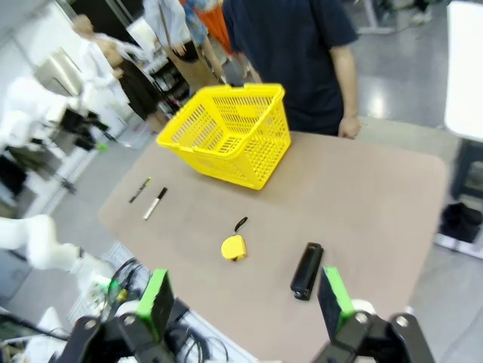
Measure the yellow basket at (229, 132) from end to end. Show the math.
True size ≈ 32.2 cm
Edge pixels: (202, 173), (260, 84)
Size in pixels = √((260 - 202)² + (173 - 84)²) = 106 px
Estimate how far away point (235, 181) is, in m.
0.770
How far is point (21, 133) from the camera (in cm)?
53.7
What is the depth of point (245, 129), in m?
0.902
